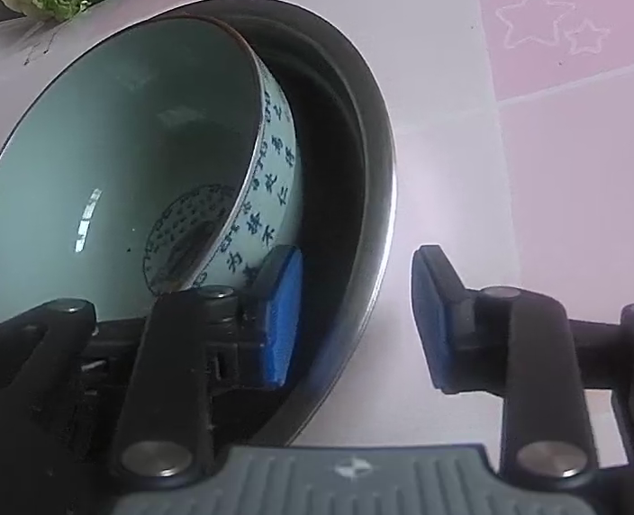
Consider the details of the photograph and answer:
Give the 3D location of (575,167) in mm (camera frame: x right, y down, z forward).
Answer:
(73, -24, 180)

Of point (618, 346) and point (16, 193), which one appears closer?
point (618, 346)

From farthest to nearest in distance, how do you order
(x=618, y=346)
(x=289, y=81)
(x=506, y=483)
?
(x=289, y=81) > (x=618, y=346) > (x=506, y=483)

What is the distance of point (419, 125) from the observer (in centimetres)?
21.1

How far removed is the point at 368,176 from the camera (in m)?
0.142

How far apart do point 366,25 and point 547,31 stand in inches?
2.76

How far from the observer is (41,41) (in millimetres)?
378

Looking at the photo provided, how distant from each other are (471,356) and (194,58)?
0.125m

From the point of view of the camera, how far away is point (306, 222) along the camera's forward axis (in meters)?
0.147

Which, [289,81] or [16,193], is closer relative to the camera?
[289,81]

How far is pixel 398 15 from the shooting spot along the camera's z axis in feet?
0.761

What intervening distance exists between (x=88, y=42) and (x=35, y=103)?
150 millimetres

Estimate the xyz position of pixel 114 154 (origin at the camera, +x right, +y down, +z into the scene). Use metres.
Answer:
(-0.063, -0.030, 0.204)

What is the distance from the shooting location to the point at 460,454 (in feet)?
0.205

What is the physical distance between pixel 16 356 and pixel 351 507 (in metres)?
0.049

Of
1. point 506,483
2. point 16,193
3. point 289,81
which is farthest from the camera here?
point 16,193

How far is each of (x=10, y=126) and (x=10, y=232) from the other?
176 mm

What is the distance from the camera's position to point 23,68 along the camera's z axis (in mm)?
357

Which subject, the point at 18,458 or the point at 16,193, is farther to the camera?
the point at 16,193

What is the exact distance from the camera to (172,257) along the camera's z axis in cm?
20.0

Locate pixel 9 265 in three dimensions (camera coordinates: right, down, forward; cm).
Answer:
(-9.0, 0.6, 18.5)

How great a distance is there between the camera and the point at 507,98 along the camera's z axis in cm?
19.8

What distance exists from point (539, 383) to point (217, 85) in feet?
0.453
